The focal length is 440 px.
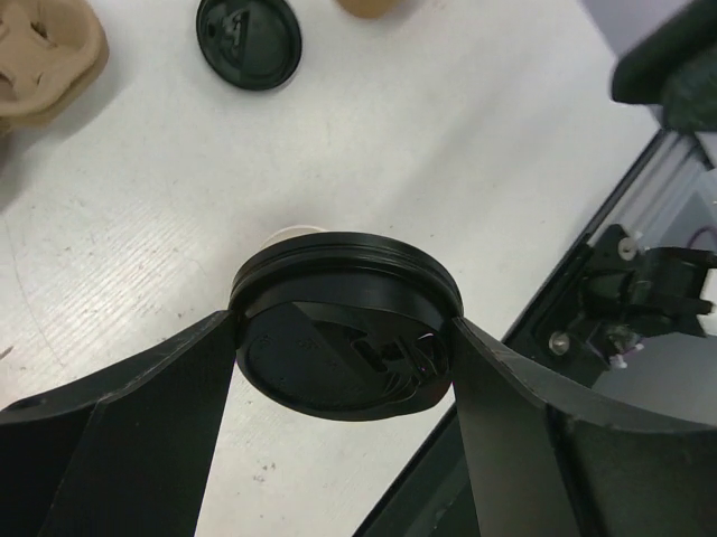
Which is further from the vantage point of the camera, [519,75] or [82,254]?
[519,75]

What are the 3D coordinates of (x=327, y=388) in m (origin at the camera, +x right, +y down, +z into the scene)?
(-0.010, 0.041, 0.158)

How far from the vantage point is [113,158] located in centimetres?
36.2

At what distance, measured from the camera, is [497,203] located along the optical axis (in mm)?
505

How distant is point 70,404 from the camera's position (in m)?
0.07

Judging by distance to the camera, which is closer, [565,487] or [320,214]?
[565,487]

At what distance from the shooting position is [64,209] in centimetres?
34.9

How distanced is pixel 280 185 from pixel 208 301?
0.411 ft

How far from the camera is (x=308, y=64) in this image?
16.63 inches

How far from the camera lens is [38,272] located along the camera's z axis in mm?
342

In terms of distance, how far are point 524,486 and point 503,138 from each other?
490mm

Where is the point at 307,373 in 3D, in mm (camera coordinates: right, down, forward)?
(-17, 35, 153)

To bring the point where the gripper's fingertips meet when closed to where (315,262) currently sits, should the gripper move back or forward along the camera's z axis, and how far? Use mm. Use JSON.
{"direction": "back", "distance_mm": 20}

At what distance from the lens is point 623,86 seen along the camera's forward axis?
0.14m

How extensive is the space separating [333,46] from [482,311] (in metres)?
0.32

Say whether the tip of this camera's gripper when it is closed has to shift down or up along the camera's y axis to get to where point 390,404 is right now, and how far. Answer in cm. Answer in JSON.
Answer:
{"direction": "down", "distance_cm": 3.1}

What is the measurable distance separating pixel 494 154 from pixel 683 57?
37.9 cm

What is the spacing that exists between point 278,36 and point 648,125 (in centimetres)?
51.5

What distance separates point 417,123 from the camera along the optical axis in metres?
0.47

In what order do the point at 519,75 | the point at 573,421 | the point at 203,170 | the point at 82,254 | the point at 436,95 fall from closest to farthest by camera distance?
the point at 573,421 < the point at 82,254 < the point at 203,170 < the point at 436,95 < the point at 519,75

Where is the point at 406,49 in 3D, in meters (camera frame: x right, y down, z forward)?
(0.053, -0.236, 0.461)

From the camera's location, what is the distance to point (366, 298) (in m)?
0.13

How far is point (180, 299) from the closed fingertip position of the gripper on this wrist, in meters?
0.27

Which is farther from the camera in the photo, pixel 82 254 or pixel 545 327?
pixel 545 327

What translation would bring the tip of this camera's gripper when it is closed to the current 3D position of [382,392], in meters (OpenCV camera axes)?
(0.014, 0.025, 0.007)

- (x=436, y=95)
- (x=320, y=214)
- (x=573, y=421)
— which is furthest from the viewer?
(x=436, y=95)

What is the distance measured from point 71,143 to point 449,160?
14.03 inches
